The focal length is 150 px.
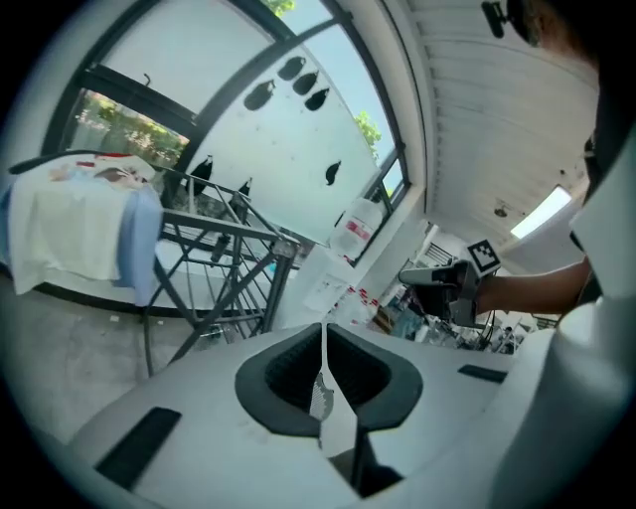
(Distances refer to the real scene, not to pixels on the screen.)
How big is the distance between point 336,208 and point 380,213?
724 millimetres

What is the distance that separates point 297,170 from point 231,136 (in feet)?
1.834

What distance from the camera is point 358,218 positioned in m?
1.006

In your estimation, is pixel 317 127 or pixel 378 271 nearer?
pixel 317 127

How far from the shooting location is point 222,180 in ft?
2.699

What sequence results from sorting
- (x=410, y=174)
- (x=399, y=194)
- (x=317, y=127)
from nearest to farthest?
(x=317, y=127) < (x=410, y=174) < (x=399, y=194)

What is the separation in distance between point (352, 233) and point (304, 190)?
61.4 centimetres

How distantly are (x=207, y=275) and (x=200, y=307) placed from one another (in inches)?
10.98

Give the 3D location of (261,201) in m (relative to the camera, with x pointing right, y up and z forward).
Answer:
(-0.463, 0.399, 1.091)

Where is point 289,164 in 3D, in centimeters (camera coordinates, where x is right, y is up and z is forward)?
(-24.5, 68.5, 105.6)

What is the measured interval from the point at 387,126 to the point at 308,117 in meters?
1.128

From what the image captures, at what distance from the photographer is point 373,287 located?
238.7cm

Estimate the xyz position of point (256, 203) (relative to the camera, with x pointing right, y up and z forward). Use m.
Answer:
(-0.496, 0.380, 1.074)

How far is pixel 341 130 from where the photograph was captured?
1.120 m

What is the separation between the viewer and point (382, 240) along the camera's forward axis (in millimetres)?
2492

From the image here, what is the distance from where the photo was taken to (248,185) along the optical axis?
37.77 inches

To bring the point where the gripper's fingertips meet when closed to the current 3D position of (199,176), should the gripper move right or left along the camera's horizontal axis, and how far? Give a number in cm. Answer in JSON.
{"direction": "left", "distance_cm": 73.6}

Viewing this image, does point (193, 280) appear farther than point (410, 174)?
No

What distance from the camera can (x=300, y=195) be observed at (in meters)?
1.284

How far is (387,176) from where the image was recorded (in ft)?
6.361

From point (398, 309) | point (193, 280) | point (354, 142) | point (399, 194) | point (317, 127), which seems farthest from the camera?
point (398, 309)

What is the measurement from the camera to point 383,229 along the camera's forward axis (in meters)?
2.523

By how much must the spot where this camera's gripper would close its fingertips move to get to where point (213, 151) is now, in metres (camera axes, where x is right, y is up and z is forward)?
(-0.663, 0.666, 0.579)

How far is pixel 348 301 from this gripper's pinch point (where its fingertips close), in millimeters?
1911

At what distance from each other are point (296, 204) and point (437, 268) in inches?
49.47

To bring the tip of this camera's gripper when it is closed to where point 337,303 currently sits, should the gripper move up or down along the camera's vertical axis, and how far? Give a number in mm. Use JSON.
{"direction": "down", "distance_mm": 634}

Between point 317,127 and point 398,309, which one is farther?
point 398,309
